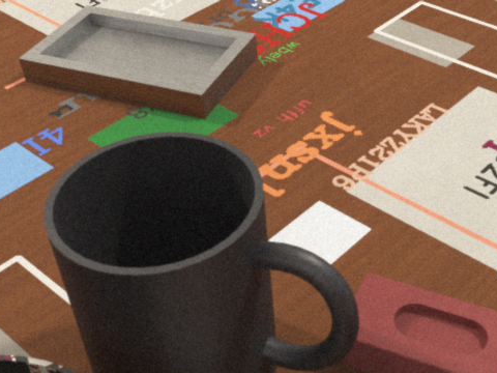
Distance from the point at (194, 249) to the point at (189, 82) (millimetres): 174 millimeters
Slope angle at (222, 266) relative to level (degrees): 90 degrees
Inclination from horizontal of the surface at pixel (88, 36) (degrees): 0 degrees
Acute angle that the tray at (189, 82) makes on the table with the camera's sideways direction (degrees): 25 degrees
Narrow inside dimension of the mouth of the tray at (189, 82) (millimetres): 59 millimeters
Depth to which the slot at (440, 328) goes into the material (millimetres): 5 millimeters
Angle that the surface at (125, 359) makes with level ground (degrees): 90 degrees
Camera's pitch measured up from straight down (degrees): 51 degrees
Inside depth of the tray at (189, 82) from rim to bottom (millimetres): 8 millimeters
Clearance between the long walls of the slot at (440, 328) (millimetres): 19 millimeters
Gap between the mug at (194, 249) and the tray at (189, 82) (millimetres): 141 millimeters
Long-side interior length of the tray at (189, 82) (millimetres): 113 millimeters
